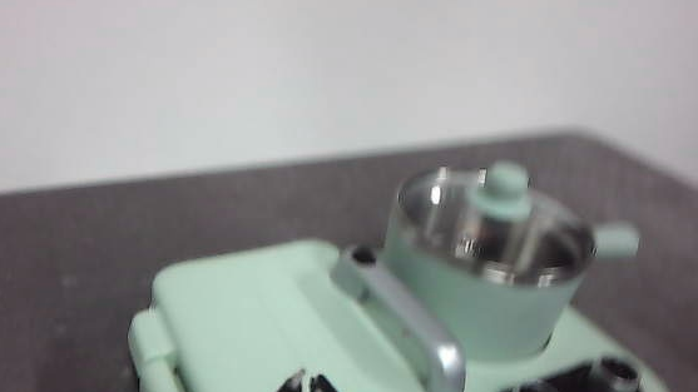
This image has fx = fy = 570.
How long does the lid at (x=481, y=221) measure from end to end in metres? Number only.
0.153
